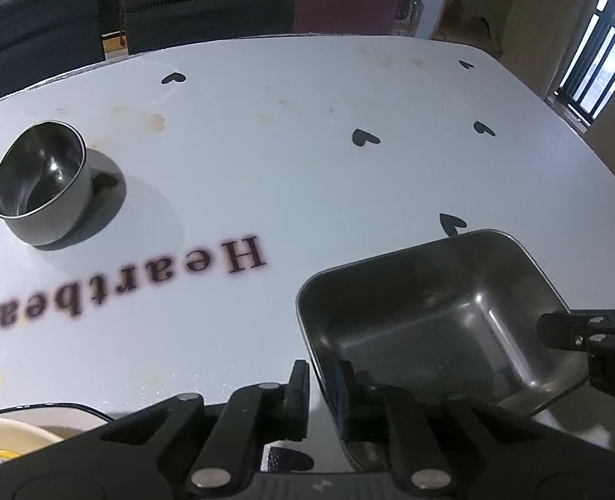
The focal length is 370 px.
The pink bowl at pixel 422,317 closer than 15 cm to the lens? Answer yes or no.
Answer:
not in view
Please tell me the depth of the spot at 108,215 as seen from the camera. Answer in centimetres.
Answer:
24.5 cm
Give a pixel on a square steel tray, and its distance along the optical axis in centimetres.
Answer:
437,313, 21.0 cm
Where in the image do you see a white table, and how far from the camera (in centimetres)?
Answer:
272,159, 29.4 cm
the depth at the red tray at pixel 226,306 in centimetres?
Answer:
red tray not visible
